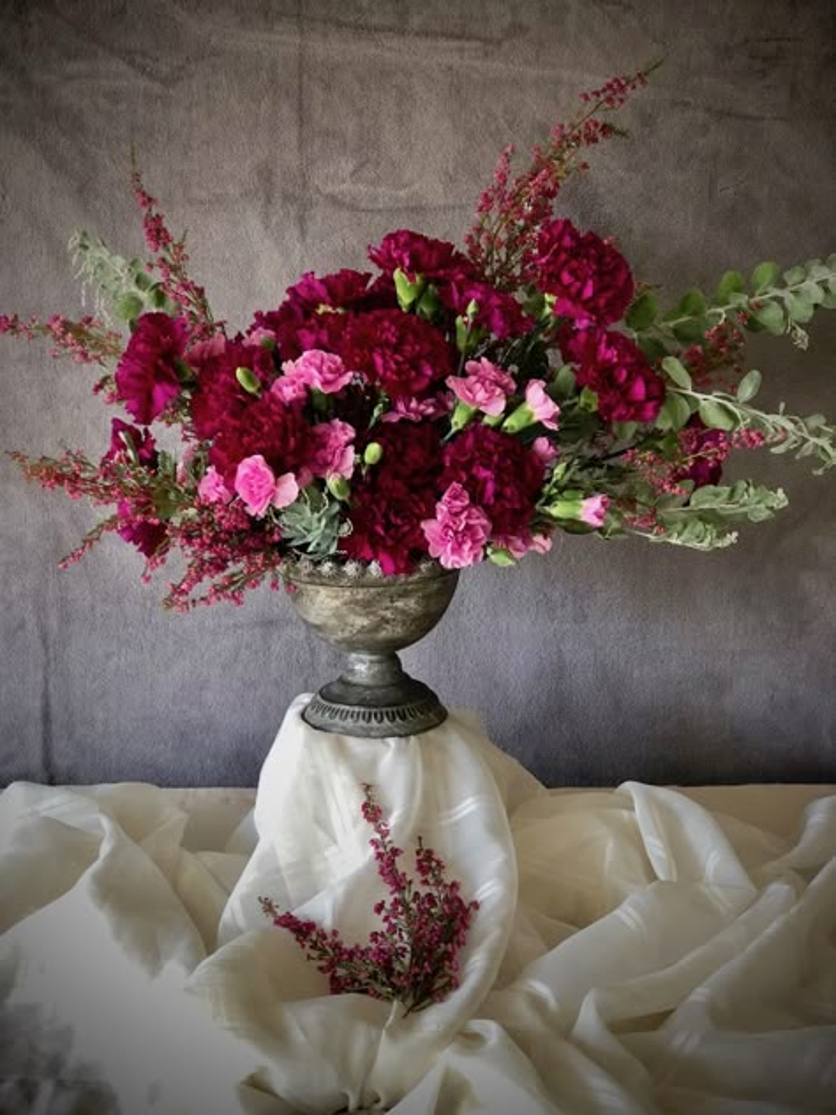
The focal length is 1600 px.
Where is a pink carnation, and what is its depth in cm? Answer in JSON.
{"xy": [457, 530], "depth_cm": 108.7}
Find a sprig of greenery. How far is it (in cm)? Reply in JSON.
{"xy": [115, 279], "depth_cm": 122.2}
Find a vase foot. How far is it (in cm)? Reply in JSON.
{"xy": [374, 708], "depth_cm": 121.1}
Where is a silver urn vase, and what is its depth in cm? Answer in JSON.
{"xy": [371, 643], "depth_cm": 120.1}
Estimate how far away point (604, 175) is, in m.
1.480
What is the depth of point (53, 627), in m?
1.536
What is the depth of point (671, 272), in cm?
150.0
